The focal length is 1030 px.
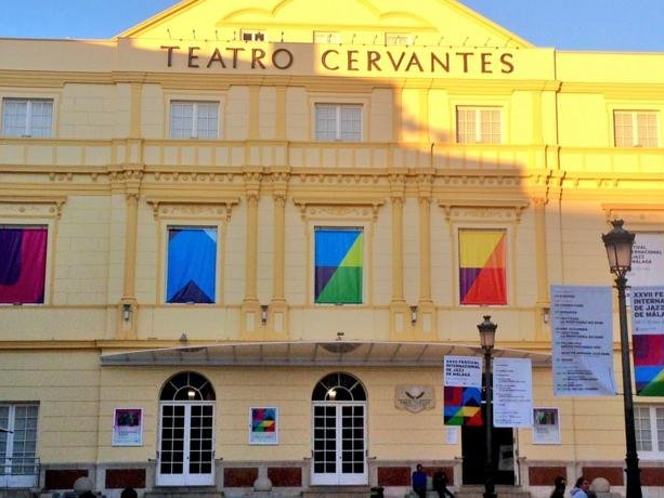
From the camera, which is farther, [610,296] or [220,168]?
[220,168]

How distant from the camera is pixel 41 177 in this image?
30.4 metres

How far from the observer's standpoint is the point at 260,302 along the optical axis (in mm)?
29801

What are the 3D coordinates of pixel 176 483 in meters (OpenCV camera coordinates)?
(-4.33, 6.51, 28.76)

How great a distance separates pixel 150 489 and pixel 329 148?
11.1m

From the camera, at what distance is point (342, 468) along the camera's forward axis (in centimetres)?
2919

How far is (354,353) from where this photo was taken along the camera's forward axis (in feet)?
94.7

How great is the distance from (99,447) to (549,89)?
1695 centimetres

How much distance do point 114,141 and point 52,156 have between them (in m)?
1.86

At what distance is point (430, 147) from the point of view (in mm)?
30897

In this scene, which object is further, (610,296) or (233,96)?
(233,96)

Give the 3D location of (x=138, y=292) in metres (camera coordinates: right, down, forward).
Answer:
(-5.57, 1.26, 29.77)

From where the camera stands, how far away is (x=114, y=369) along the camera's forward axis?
2923 cm

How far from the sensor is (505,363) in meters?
19.7

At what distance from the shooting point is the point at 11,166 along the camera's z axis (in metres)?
30.2

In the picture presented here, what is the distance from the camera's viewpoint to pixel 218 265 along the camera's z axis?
30.0 metres

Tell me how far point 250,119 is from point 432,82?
18.4 feet

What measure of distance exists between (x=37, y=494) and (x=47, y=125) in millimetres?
10739

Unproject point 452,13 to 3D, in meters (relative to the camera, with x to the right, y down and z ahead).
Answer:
(3.80, -7.45, 32.69)

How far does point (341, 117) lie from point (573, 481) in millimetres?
12581
